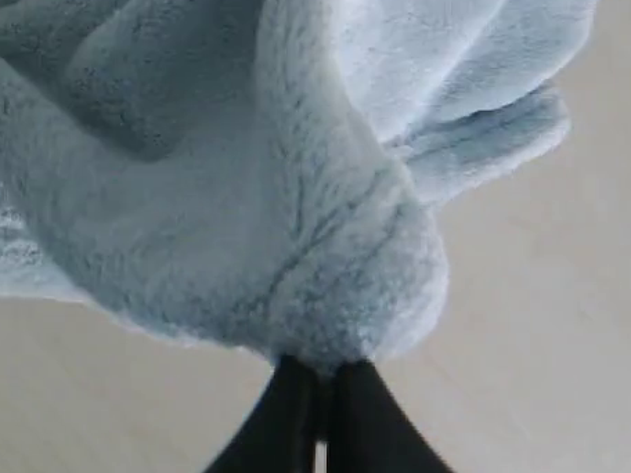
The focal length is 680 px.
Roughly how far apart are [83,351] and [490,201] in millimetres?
180

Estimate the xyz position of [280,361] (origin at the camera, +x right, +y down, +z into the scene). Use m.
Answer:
(-0.006, 0.020, 0.111)

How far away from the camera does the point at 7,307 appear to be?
0.848 ft

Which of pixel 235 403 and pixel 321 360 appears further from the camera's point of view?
pixel 235 403

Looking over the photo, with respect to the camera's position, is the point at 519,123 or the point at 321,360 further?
the point at 519,123

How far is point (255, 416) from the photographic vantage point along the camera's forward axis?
0.092 m

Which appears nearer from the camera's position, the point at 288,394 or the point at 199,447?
the point at 288,394

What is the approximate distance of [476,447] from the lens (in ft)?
1.070

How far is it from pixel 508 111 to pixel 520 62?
0.065ft

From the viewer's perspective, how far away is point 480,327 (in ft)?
1.023

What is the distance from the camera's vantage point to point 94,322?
26.8 centimetres

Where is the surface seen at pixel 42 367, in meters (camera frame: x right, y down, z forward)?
(-0.105, 0.050, 0.267)

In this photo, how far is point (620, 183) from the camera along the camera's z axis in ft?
1.025

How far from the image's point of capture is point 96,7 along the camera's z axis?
21.7cm

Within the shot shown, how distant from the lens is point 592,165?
0.307 meters

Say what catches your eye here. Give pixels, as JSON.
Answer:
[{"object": "fluffy light-blue terry-cloth towel", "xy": [235, 121]}]

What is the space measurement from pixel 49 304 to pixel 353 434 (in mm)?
203

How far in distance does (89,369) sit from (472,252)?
16.7cm
